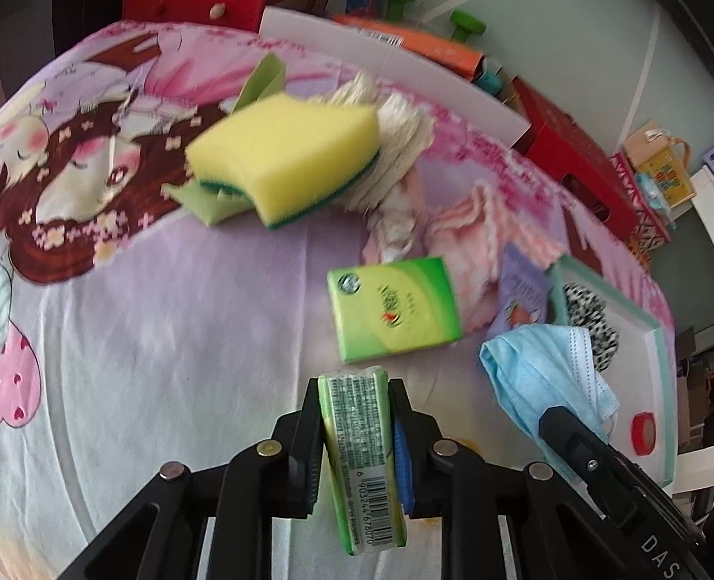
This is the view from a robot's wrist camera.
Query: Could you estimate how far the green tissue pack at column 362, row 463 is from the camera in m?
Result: 0.093 m
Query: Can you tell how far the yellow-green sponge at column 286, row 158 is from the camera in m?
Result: 0.123 m
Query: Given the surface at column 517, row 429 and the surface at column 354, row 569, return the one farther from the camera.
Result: the surface at column 517, row 429
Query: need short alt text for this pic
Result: A black gripper holds a slim green packet above a cartoon-print cloth scattered with household items.
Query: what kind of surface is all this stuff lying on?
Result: It's lying on a pale cloth printed with pink designs and cartoon girls.
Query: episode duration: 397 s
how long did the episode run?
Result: The episode ran for 397 seconds.
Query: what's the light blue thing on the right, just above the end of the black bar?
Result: It looks like a crumpled disposable face mask with ear loops.
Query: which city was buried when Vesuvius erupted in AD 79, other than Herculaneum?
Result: Pompeii was also buried in that eruption.
